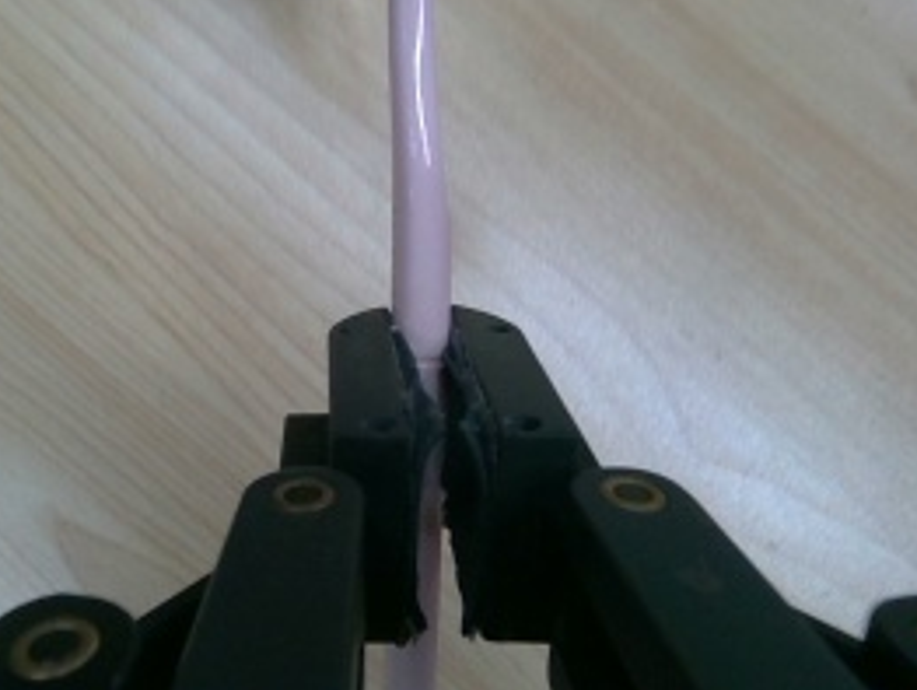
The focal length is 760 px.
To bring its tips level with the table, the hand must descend 8.0 centimeters.
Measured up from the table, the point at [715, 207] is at 0.0 centimeters.
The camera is 19.2 centimeters above the table.
